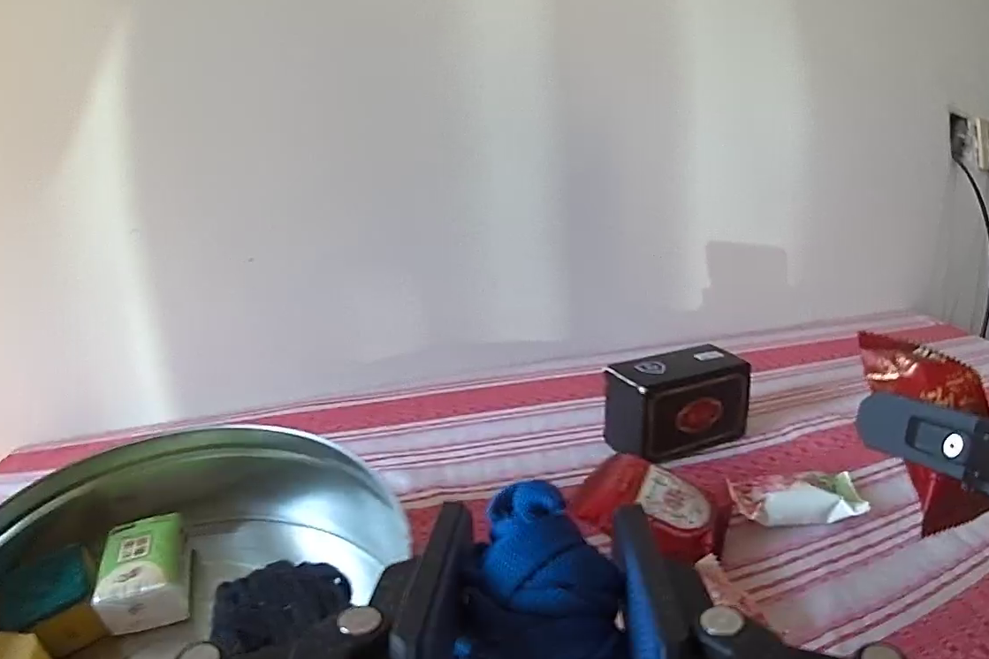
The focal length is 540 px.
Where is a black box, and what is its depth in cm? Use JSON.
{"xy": [676, 412], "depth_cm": 33.8}
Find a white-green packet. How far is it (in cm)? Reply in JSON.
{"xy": [809, 504], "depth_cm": 26.5}
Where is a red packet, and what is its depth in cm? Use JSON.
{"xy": [667, 504], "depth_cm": 24.7}
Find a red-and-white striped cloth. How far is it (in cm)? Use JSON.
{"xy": [954, 628], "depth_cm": 18.1}
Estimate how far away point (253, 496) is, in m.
0.269
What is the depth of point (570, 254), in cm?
50.3
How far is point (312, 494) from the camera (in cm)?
26.2
